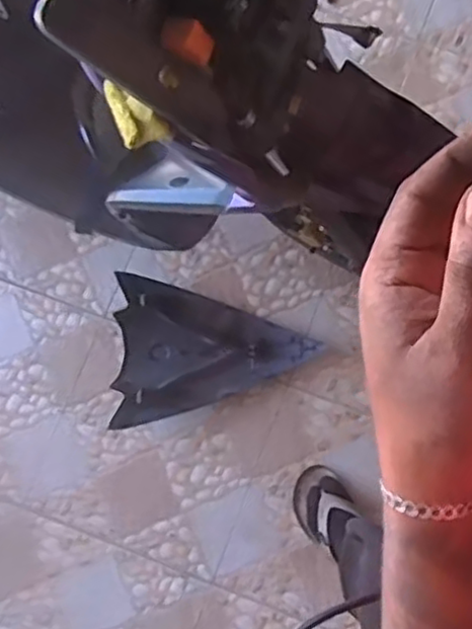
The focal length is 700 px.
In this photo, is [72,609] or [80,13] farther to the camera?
[72,609]

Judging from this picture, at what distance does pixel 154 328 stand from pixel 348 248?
1.481 ft

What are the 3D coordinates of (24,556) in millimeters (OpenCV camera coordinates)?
(-387, 450, 1342)

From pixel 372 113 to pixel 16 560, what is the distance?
40.64 inches

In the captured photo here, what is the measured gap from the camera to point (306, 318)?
1380 millimetres

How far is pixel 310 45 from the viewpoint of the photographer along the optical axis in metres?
0.861

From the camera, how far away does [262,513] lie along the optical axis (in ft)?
4.219

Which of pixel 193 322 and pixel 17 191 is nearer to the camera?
pixel 17 191

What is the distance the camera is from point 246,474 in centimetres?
134.0

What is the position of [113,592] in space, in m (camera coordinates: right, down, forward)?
(-0.220, 0.509, 1.302)

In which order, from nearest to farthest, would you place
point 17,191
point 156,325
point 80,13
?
1. point 80,13
2. point 17,191
3. point 156,325

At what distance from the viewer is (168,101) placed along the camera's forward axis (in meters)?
0.673

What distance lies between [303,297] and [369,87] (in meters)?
0.582

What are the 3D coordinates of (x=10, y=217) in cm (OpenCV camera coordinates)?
(-46.4, -20.2, 152.6)

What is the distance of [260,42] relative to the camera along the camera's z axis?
657mm

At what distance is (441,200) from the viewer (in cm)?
25.5

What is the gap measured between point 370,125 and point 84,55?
1.170 ft

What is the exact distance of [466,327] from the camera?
0.226 m

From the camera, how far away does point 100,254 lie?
4.814 feet

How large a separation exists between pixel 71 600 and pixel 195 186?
0.852m

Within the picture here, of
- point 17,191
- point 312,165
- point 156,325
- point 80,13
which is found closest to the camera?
point 80,13

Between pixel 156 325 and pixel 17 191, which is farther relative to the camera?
pixel 156 325

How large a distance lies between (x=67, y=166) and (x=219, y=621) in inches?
33.22
